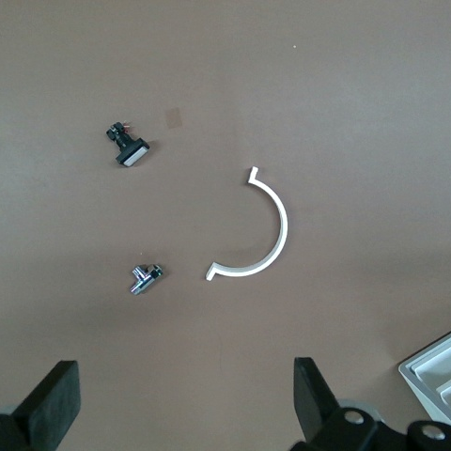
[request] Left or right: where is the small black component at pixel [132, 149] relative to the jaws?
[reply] Left.
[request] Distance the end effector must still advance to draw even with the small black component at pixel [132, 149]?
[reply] Approximately 40.2 centimetres.
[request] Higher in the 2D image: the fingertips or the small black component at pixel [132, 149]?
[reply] The small black component at pixel [132, 149].
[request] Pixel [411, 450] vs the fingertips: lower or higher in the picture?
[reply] Lower.
